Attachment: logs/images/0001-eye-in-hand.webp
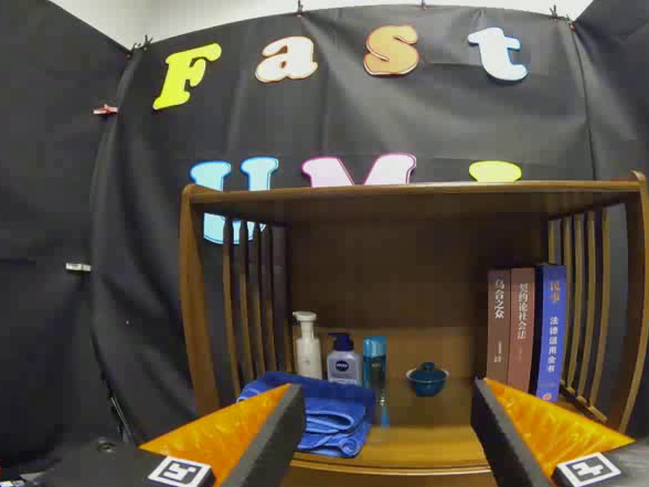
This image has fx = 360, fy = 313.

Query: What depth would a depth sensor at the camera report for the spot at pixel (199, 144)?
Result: 1.232 m
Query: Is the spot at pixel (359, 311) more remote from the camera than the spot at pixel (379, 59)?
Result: no
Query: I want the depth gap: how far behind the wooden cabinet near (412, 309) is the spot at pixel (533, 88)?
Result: 0.315 m
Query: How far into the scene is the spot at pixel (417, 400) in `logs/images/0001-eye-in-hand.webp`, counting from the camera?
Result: 0.567 m
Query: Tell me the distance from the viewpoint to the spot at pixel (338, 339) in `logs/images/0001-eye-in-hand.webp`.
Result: 0.634 m
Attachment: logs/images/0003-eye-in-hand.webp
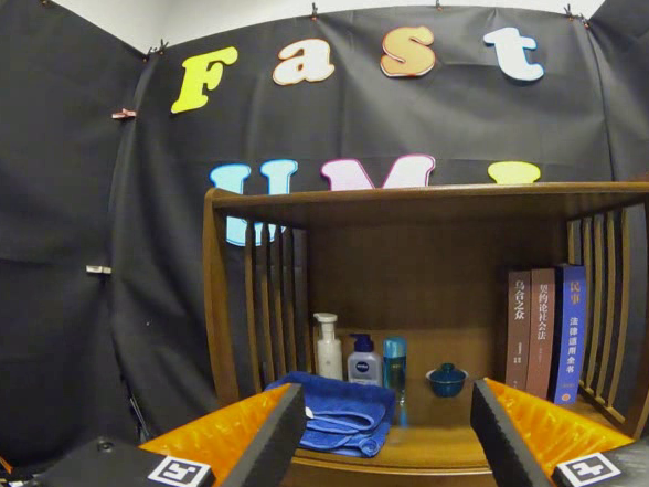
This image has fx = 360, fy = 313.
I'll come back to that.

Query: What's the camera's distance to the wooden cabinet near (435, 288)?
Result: 0.699 m
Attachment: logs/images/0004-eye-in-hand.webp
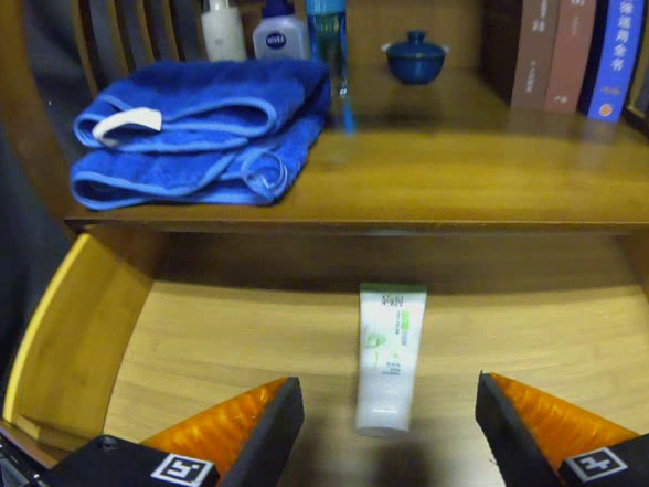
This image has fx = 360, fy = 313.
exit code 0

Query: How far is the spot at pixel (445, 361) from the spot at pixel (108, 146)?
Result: 0.308 m
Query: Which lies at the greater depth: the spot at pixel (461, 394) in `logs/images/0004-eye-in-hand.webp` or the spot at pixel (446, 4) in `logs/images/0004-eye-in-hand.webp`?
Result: the spot at pixel (446, 4) in `logs/images/0004-eye-in-hand.webp`
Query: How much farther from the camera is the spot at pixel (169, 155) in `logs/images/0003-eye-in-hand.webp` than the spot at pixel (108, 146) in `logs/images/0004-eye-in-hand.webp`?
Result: 1.079 m
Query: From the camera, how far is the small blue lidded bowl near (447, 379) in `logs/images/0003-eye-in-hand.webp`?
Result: 0.560 m
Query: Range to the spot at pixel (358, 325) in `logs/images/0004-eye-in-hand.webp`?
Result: 0.288 m
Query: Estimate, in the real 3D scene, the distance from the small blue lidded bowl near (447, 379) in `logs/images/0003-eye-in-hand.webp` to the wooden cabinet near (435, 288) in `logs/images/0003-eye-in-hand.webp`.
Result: 0.218 m
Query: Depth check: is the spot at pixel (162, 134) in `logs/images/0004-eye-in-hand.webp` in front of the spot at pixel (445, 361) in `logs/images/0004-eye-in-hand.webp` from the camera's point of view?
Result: yes
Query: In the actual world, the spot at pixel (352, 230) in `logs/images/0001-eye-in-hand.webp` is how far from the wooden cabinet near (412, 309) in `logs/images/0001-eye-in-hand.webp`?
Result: 0.224 m
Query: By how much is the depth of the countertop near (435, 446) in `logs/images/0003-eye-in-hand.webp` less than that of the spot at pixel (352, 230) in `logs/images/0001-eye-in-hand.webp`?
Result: 0.348 m
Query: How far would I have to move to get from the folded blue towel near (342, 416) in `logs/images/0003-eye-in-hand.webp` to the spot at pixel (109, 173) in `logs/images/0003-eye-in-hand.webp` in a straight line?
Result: 1.318 m
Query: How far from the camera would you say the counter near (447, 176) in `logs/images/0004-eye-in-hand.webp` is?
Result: 0.222 m
